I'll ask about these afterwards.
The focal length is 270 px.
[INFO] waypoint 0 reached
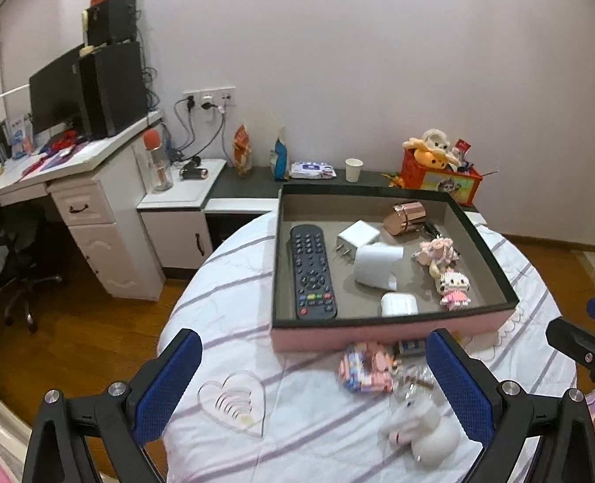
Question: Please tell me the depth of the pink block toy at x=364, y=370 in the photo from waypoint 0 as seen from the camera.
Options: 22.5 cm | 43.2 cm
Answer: 22.5 cm

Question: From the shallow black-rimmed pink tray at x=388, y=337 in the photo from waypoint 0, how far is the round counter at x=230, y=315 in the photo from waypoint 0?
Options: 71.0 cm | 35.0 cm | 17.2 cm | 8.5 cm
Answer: 17.2 cm

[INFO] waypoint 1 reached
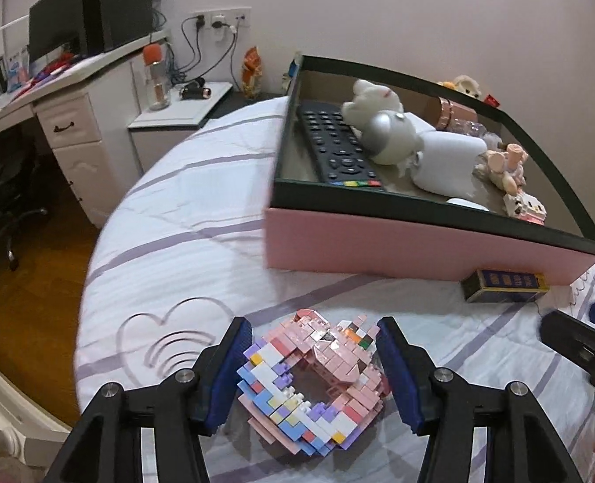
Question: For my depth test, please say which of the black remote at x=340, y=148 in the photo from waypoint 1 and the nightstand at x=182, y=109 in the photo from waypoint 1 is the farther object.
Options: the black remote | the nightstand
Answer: the nightstand

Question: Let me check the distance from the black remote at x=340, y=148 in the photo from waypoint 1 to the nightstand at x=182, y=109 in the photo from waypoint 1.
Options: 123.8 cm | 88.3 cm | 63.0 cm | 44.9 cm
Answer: 88.3 cm

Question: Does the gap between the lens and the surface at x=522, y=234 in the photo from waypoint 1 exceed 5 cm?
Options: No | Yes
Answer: Yes

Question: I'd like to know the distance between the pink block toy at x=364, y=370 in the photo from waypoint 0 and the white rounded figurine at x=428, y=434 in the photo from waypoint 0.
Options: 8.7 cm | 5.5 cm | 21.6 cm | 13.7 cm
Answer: 8.7 cm

